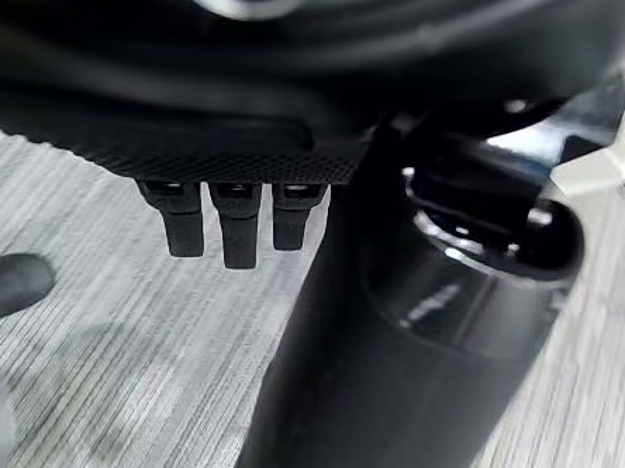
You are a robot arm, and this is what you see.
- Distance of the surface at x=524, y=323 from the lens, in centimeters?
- The surface at x=524, y=323 sits about 6.2 cm away.
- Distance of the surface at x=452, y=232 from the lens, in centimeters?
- The surface at x=452, y=232 sits about 6.3 cm away.
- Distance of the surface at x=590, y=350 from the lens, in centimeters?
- The surface at x=590, y=350 sits about 118.6 cm away.
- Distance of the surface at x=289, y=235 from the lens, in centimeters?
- The surface at x=289, y=235 sits about 16.4 cm away.
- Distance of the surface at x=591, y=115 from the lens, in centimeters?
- The surface at x=591, y=115 sits about 6.7 cm away.
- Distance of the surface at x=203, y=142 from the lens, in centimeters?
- The surface at x=203, y=142 sits about 6.7 cm away.
